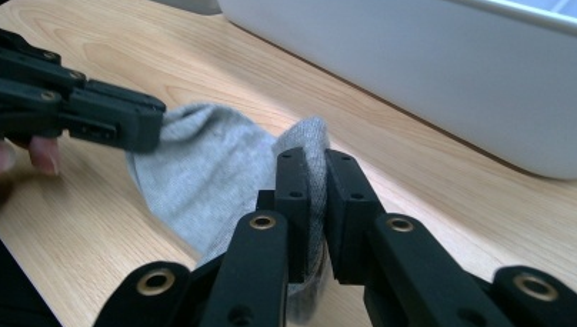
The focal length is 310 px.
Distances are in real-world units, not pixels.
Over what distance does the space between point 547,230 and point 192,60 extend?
0.253 metres

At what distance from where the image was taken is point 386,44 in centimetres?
16.2

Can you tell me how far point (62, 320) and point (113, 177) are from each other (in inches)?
3.19

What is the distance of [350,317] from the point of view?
0.131 metres

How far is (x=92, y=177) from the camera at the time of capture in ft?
0.645

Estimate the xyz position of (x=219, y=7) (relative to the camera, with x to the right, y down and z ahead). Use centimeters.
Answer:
(-6.6, -14.8, 29.4)

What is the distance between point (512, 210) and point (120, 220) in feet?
0.668

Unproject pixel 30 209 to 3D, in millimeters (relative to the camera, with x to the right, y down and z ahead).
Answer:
(-158, 28, 189)

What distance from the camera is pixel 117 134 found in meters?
0.152

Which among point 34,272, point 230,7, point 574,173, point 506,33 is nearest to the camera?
point 506,33

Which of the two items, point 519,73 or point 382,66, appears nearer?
point 519,73

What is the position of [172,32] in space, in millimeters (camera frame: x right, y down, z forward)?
(-107, -120, 283)

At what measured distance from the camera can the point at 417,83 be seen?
0.538 feet

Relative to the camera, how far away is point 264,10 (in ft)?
0.724

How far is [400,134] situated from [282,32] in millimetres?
113

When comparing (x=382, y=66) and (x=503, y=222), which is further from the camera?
(x=382, y=66)

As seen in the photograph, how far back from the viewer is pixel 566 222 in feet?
0.460

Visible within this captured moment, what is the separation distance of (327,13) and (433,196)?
11.6cm

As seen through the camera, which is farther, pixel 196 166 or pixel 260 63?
pixel 260 63

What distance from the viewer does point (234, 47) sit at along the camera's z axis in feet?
0.834

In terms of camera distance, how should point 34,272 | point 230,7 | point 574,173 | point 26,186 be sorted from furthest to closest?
point 230,7
point 26,186
point 34,272
point 574,173

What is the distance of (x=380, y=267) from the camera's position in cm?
6.8
